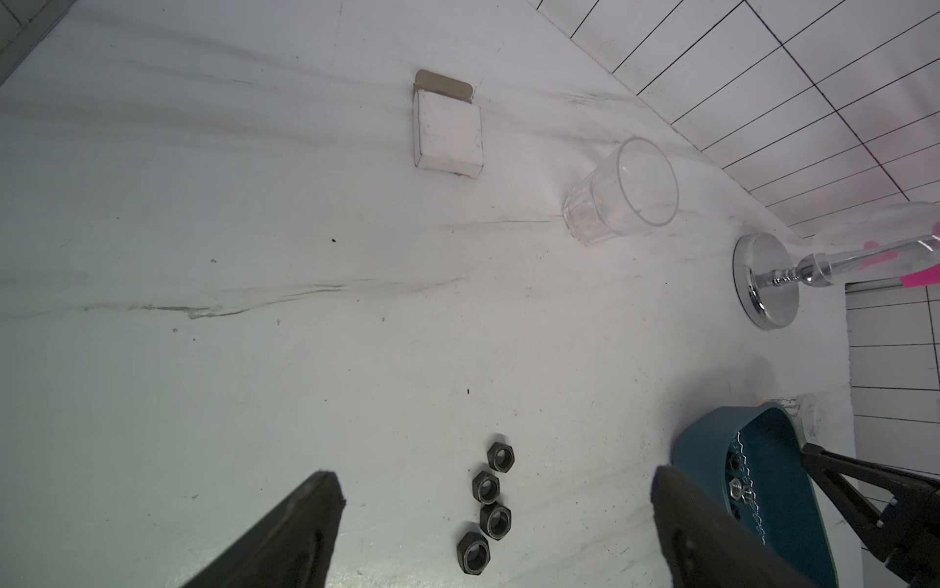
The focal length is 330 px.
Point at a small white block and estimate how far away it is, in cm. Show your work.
Location: (448, 131)
Endpoints: (447, 96), (448, 171)
Apparent size = √((448 - 447)² + (171 - 96)²) = 75 px
Actual size ≈ 6.6 cm
Distance = focal length × actual size / apparent size = 330 × 6.6 / 75 = 29.0 cm
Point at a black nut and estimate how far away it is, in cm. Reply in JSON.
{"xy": [494, 513], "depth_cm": 27.4}
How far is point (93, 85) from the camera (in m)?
0.212
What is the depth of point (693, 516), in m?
0.074
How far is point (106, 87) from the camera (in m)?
0.215
